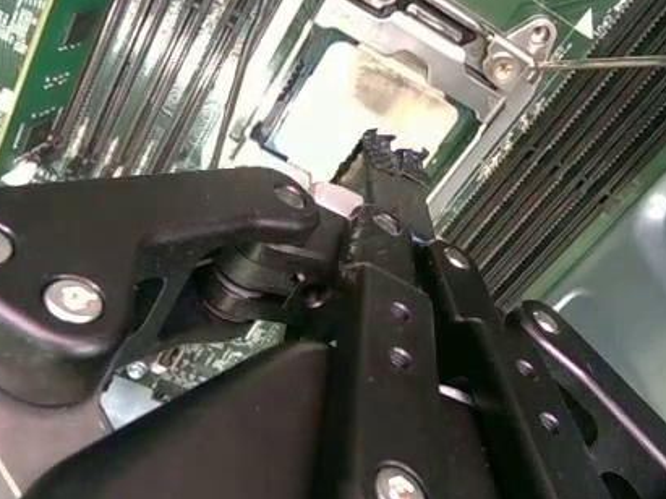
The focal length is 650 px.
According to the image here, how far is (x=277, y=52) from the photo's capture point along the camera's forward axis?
0.177 metres

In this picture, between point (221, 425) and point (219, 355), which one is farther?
point (219, 355)

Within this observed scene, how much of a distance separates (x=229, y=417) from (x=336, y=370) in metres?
0.016

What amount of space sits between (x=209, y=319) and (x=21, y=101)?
8.9cm

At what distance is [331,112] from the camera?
0.182 metres

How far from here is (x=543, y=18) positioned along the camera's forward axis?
172 millimetres

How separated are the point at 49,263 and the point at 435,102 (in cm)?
13.1

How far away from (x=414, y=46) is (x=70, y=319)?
0.132 metres

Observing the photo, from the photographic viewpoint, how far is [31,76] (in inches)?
6.00

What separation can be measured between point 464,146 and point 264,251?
104mm

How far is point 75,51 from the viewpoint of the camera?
0.166m

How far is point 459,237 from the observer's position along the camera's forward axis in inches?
8.38

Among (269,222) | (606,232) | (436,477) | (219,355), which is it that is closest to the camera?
(436,477)

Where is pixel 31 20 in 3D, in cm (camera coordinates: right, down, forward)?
(-8.4, -6.4, 17.6)

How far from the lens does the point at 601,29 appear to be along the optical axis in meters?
0.174

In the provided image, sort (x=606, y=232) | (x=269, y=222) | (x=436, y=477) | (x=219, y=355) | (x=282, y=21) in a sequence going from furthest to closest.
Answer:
(x=219, y=355) → (x=606, y=232) → (x=282, y=21) → (x=269, y=222) → (x=436, y=477)

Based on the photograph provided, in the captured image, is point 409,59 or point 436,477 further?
point 409,59

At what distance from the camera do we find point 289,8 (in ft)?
0.560

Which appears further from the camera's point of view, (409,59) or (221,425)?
(409,59)

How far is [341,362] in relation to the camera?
8.2cm

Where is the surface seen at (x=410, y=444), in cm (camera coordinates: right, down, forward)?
(0.8, 2.1, 7.0)

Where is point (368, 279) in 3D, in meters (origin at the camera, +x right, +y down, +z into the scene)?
(0.005, 0.004, 0.098)

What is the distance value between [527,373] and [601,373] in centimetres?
2.5
